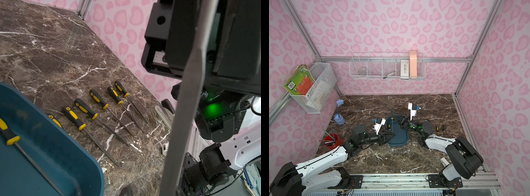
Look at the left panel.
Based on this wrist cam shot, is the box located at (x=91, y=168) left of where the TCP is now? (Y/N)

Y

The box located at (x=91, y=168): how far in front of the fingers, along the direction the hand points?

Approximately 4.6 inches

